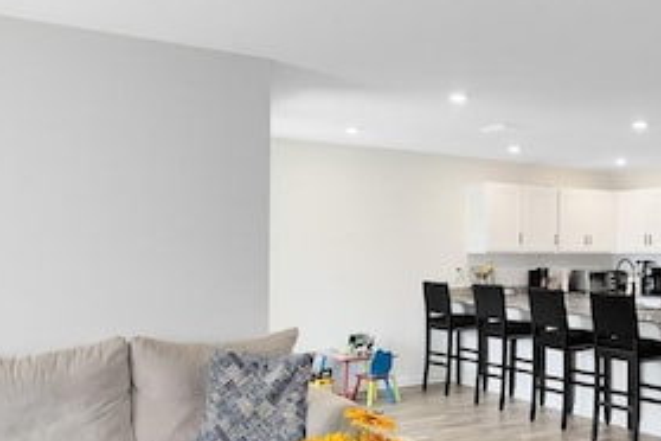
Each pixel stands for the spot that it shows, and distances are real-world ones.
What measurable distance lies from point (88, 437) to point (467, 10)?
2475 mm

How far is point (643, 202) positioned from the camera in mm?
7723

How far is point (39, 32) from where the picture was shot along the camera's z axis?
348 centimetres

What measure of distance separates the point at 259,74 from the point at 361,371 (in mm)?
3094

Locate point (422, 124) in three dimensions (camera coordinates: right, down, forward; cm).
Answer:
(77, -77, 562)

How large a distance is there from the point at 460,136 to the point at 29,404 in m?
4.20

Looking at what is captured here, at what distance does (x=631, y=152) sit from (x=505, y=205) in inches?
54.3

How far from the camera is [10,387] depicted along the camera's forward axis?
3.06 meters

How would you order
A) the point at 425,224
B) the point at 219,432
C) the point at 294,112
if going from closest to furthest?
the point at 219,432, the point at 294,112, the point at 425,224

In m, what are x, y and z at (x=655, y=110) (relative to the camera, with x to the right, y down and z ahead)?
(2.35, -0.79, 4.84)

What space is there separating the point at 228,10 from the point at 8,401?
6.25ft

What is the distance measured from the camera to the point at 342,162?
6774 millimetres

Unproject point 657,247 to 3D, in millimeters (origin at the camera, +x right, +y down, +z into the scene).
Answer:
(3702, 310, 7523)

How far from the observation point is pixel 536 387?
18.3 feet

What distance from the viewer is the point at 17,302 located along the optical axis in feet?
11.1

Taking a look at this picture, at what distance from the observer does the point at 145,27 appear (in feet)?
11.4

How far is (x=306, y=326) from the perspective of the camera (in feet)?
21.4

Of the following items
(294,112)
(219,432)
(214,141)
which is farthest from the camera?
(294,112)

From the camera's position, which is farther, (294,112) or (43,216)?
(294,112)

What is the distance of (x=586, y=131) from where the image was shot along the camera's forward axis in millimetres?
5754

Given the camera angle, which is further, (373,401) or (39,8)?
(373,401)

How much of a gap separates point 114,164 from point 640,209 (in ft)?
20.4
